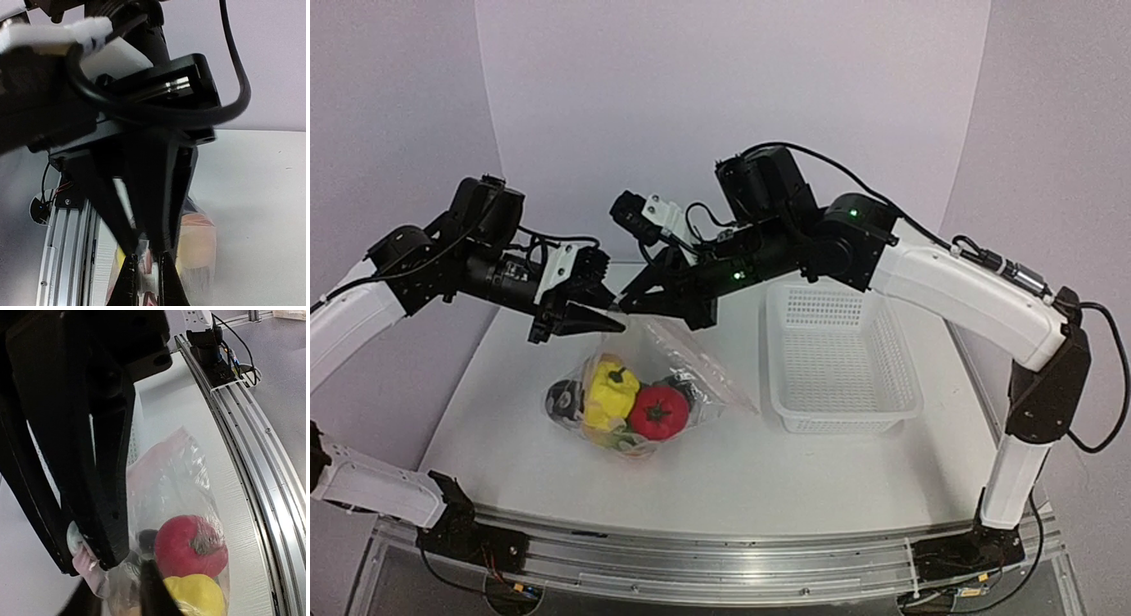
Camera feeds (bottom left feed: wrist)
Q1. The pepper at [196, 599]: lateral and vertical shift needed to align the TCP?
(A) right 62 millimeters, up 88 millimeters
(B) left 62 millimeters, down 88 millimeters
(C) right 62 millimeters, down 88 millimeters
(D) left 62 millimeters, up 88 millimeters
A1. (C) right 62 millimeters, down 88 millimeters

